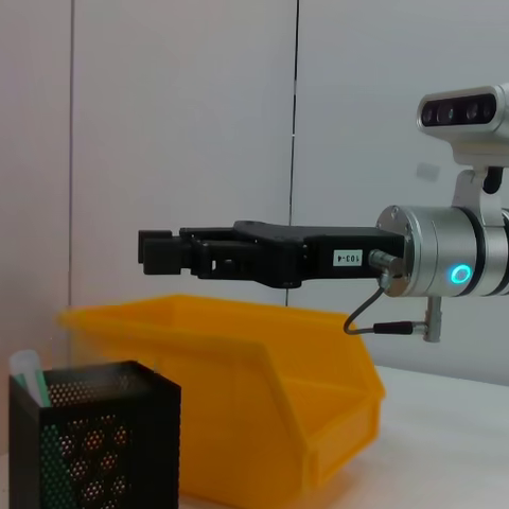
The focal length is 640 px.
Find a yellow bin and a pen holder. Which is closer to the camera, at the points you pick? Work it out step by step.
Yellow bin: pixel (282, 389), depth ~ 40.7 cm
Pen holder: pixel (101, 450), depth ~ 31.6 cm
Comparison: 31.6 < 40.7
Closer to the camera: pen holder
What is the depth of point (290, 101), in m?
0.91
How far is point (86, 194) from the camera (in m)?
0.59
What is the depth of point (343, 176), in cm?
89.0
